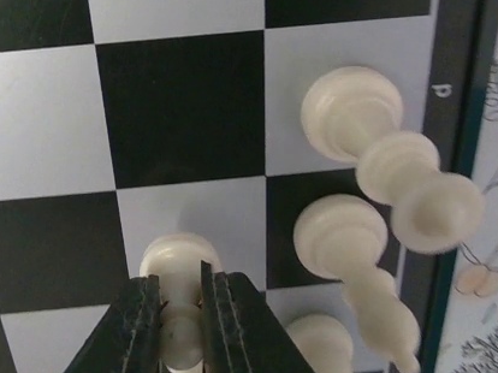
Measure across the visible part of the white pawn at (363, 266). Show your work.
Real span ≈ 3.2 cm
Edges: (313, 203), (420, 338)
Apparent span = √((420 − 313)² + (338 − 203)²) = 172 px
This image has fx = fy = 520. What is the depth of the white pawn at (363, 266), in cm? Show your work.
Depth = focal length × real span / apparent span = 520 × 3.2 / 172 = 9.7 cm
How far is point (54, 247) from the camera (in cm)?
11.4
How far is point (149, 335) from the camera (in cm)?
7.3
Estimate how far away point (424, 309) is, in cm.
12.9
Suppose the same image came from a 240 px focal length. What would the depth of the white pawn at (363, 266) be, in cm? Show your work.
Depth = focal length × real span / apparent span = 240 × 3.2 / 172 = 4.5 cm
